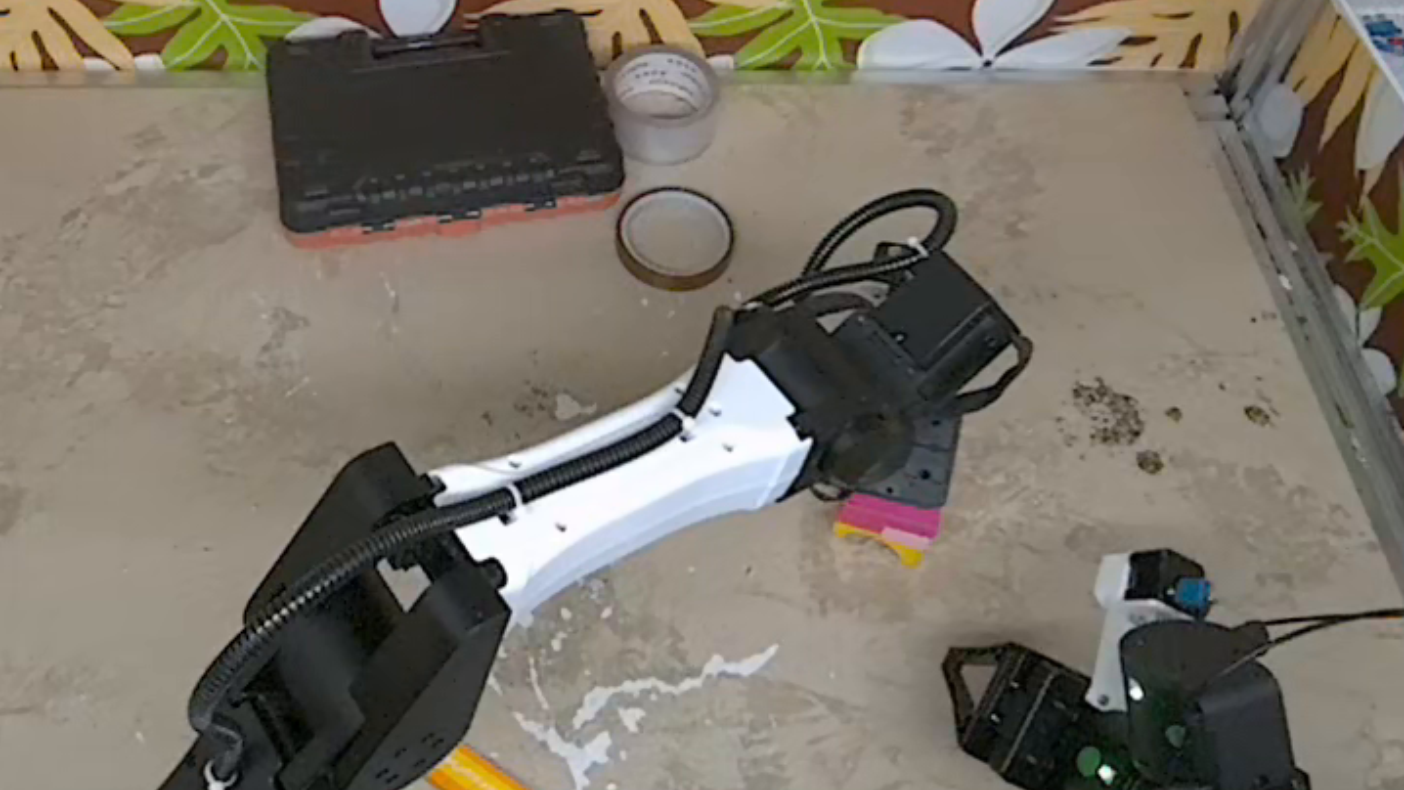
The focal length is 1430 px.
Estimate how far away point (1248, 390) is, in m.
1.043
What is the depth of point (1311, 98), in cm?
119.4
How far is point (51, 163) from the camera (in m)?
1.185
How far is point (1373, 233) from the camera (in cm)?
110.7
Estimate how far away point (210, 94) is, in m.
1.231
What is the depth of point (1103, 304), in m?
1.088
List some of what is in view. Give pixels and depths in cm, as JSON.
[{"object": "magenta wood block", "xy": [916, 525], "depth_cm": 91.4}, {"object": "yellow block", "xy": [904, 554], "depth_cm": 94.1}, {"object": "brown tape roll", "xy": [669, 239], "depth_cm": 111.1}, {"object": "black tool case", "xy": [495, 118], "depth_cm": 115.4}]
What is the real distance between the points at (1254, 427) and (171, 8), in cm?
89.9
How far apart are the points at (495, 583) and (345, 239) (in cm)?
56.1
